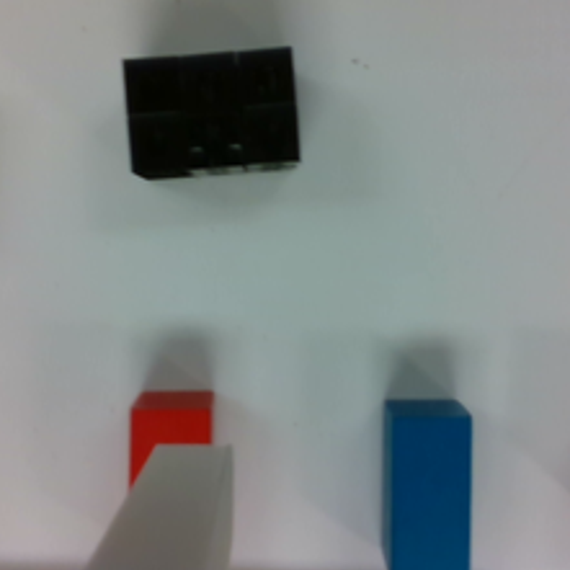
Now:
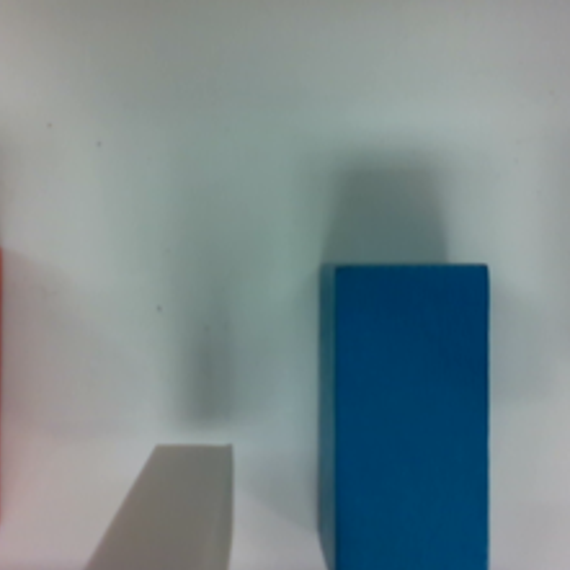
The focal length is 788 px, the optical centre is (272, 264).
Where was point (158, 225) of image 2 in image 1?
[295, 379]
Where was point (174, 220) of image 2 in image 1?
[304, 376]
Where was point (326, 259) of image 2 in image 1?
[386, 396]
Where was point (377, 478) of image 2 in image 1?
[413, 525]
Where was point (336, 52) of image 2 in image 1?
[393, 284]
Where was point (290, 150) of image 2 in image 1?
[367, 338]
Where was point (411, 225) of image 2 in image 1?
[435, 379]
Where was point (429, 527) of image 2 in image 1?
[439, 550]
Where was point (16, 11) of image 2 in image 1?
[222, 267]
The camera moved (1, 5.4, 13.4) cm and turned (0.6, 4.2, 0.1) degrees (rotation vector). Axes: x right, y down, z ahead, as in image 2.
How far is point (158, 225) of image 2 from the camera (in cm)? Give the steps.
In image 1: (295, 379)
Lens distortion: small
Corrected for the turn = (295, 379) rotated by (-0.6, -4.2, -0.1) degrees = (237, 388)
Parallax in y = 388 − 225 = 163 px
Pixels from centre = 388 − 264 = 124 px
Depth = (focal length × move down − pixels from centre × move ahead) ÷ parallax = (788 × 5.4 − 124 × 13.4) ÷ 163 = (4255.2 − 1661.6) ÷ 163 = 2593.6 ÷ 163 = 15.9 cm
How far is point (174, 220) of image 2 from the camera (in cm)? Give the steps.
In image 1: (304, 376)
Lens distortion: small
Corrected for the turn = (304, 376) rotated by (-0.6, -4.2, -0.1) degrees = (246, 384)
Parallax in y = 384 − 220 = 164 px
Pixels from centre = 384 − 264 = 120 px
Depth = (focal length × move down − pixels from centre × move ahead) ÷ parallax = (788 × 5.4 − 120 × 13.4) ÷ 164 = (4255.2 − 1608) ÷ 164 = 2647.2 ÷ 164 = 16.1 cm
